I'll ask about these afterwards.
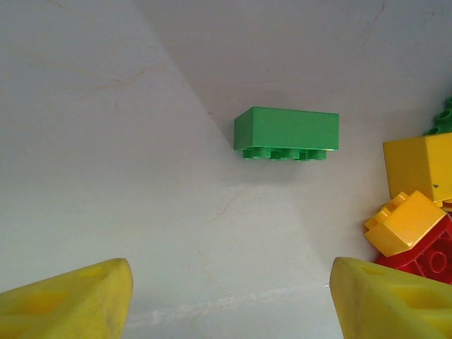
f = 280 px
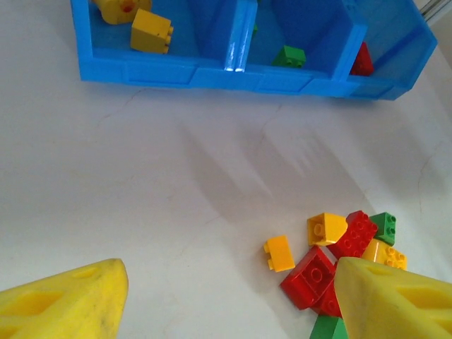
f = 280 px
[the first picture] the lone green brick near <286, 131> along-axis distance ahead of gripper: 6.2 centimetres.
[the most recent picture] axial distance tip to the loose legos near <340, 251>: 16.7 centimetres.
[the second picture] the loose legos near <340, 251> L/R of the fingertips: Right.
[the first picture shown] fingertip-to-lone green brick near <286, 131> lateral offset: Right: 2.7 centimetres.
